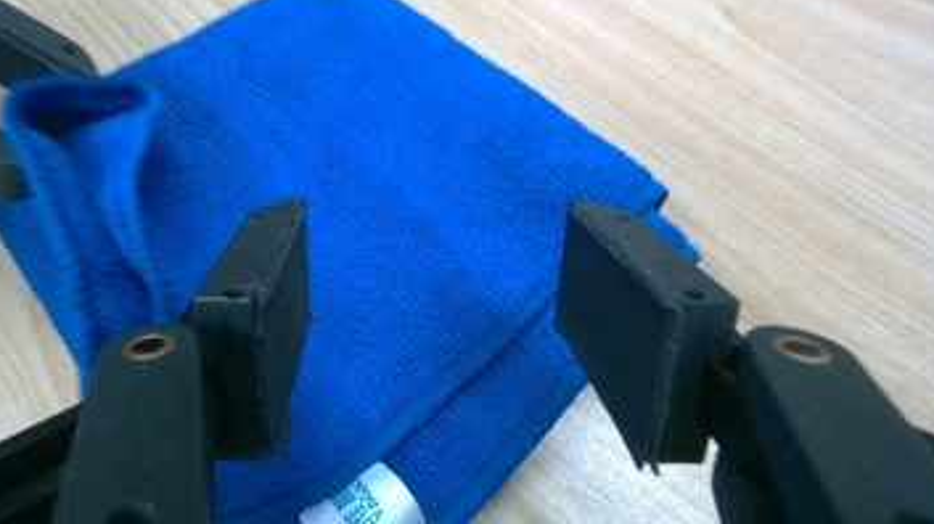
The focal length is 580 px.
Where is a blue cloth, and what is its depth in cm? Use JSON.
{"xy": [326, 104], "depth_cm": 17.2}
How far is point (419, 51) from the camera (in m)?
0.176
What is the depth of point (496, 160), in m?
0.155
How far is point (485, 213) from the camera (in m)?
0.150
